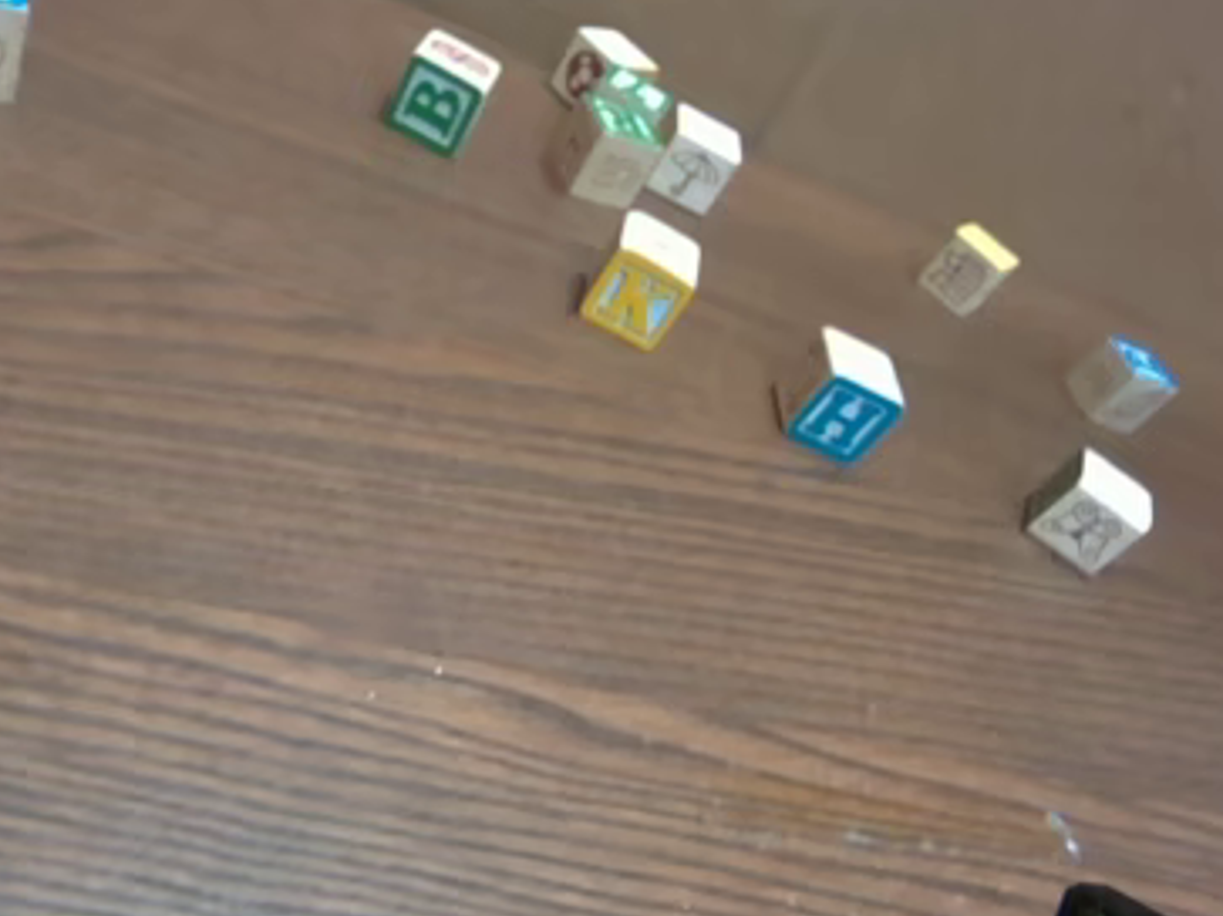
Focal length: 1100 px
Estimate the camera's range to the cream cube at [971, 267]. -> 53.2 cm
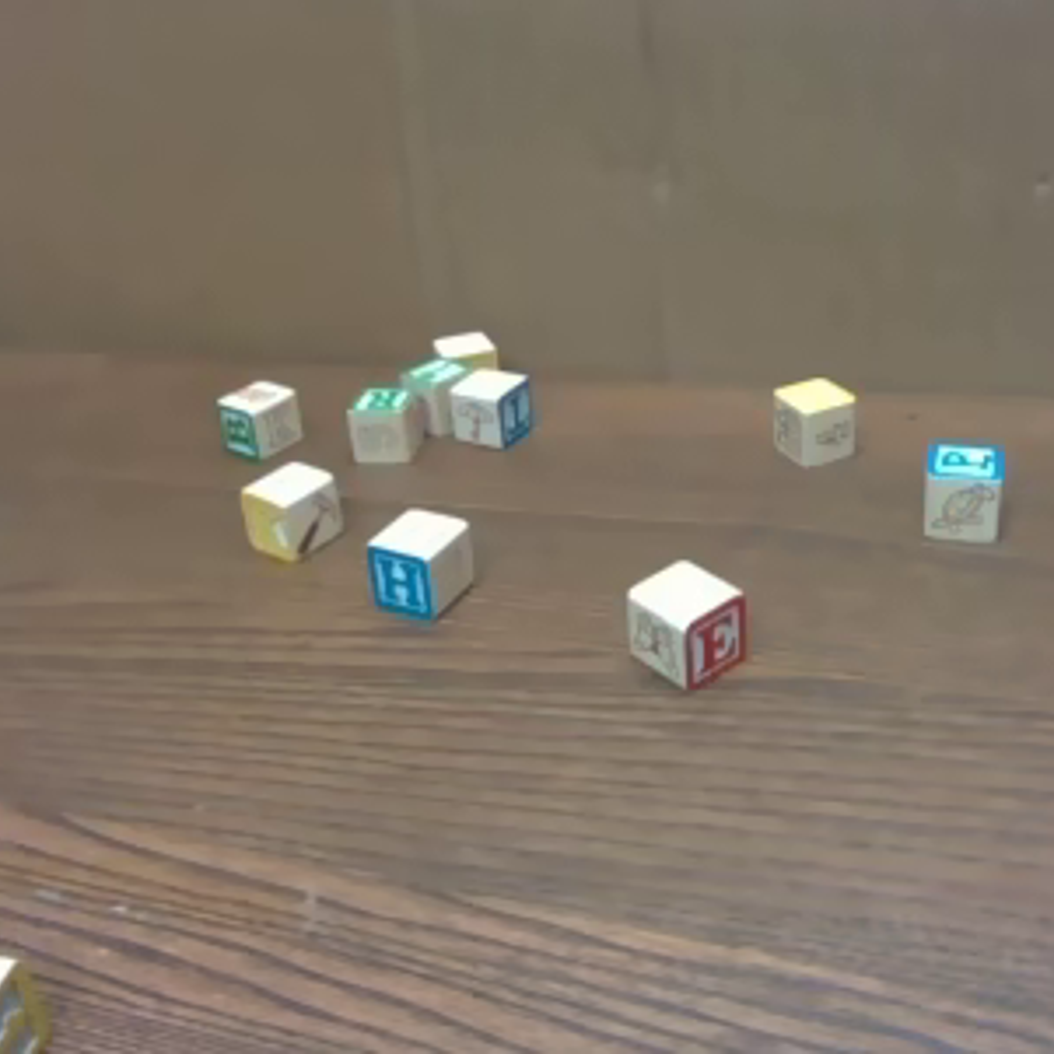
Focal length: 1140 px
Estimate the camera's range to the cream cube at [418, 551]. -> 44.6 cm
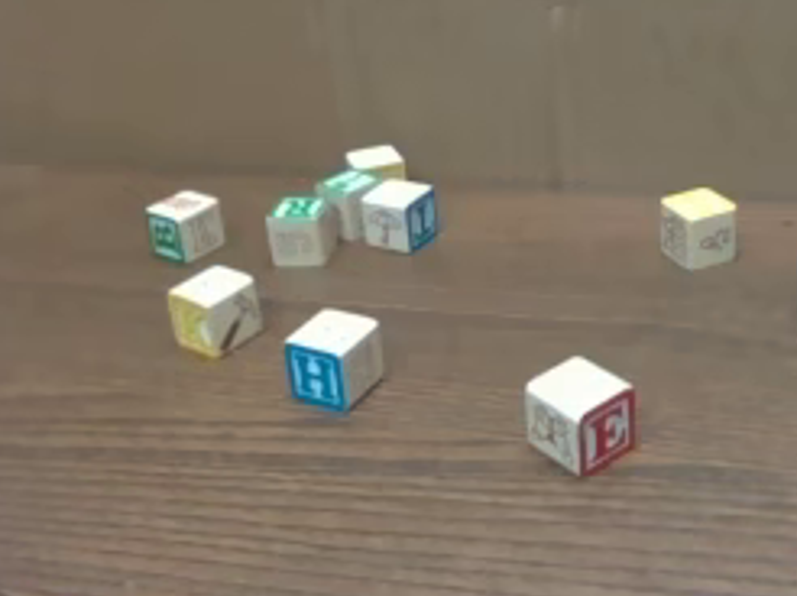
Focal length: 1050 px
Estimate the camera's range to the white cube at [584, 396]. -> 39.9 cm
